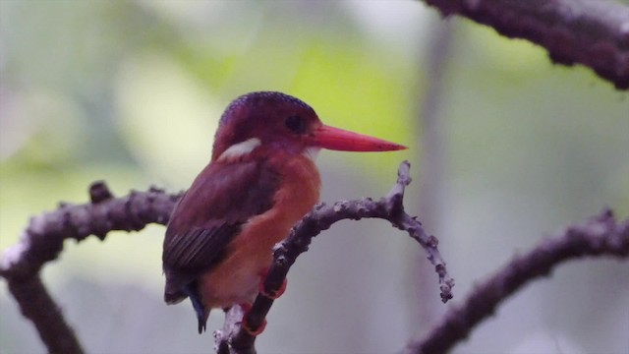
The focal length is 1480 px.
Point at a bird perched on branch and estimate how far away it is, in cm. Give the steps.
Pixel: (249, 200)
Edge pixels: (176, 302), (310, 107)
Apparent size = √((310 - 176)² + (302 - 107)²) = 237 px
Actual size ≈ 8.2 cm
Depth = focal length × actual size / apparent size = 1480 × 8.2 / 237 = 51.2 cm
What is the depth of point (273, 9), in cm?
63.8
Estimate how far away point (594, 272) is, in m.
0.618
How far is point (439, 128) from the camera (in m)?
0.601
